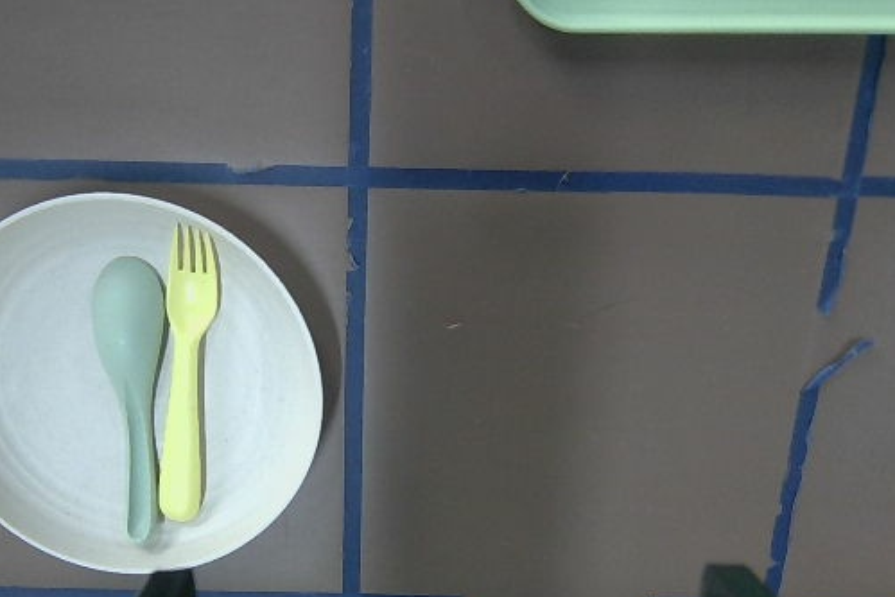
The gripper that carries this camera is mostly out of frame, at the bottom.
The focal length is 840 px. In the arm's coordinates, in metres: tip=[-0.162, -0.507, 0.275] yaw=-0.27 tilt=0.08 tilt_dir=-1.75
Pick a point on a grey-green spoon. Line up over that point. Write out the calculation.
Grey-green spoon: at (126, 293)
Where the gripper would land: (416, 307)
Offset right in the picture ≈ -0.145 m
Offset up in the picture ≈ 0.012 m
Picture right, in the arm's axes = (cos(yaw), sin(yaw)) = (cos(-0.27), sin(-0.27)) = (0.964, -0.267)
Picture up, in the arm's axes = (-sin(yaw), cos(yaw)) = (0.267, 0.964)
Move = offset right * picture right + offset up * picture up = -0.145 * (0.964, -0.267) + 0.012 * (0.267, 0.964) = (-0.137, 0.050) m
New position = tip + move = (-0.162, -0.507) + (-0.137, 0.050) = (-0.299, -0.457) m
Distance to move = sqrt((-0.137)^2 + 0.050^2) = 0.146 m
Lined up already (within 0.02 m)? 0.146 >= 0.02, so no
